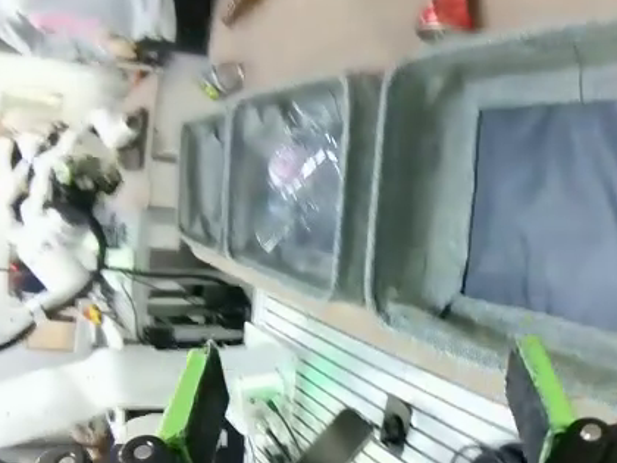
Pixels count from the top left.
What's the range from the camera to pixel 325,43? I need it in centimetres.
That's 69.5 centimetres.

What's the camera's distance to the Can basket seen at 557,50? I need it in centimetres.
The Can basket seen at 557,50 sits about 31.8 centimetres away.

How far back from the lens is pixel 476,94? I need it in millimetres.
Approximately 433 millimetres.

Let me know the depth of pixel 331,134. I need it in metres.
Maybe 0.627 metres.

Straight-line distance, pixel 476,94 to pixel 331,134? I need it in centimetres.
It's about 22.7 centimetres.

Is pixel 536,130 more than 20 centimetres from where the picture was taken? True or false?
True.

